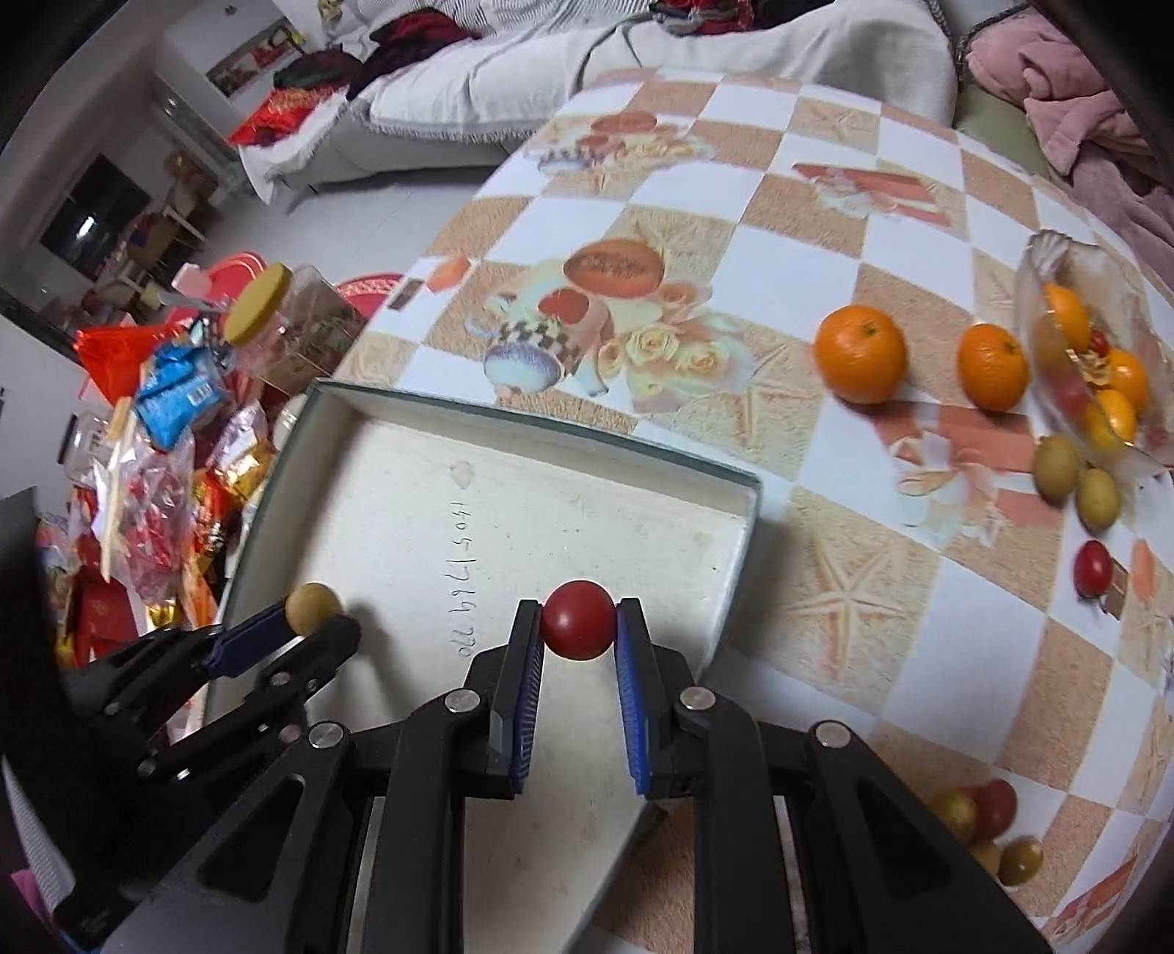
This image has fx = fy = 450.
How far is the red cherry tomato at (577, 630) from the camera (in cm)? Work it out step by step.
Physical size ≈ 2.0 cm
Endpoints: (574, 659), (583, 581)
Size in the image = √((583 - 574)² + (659 - 581)²) = 79 px
Distance from the camera = focal length · physical size / size in the image = 450 · 2.0 / 79 = 11.4 cm
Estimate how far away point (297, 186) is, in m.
1.56
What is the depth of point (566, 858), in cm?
12.9
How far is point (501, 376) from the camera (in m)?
0.20
